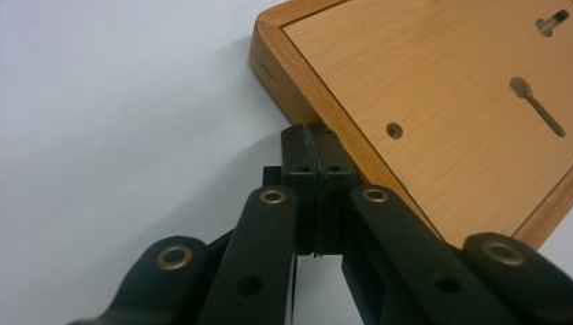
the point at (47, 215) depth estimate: 4.4 inches
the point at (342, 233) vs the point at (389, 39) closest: the point at (342, 233)
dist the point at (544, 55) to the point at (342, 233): 7.4 inches
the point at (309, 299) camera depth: 5.1 inches
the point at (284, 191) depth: 3.1 inches
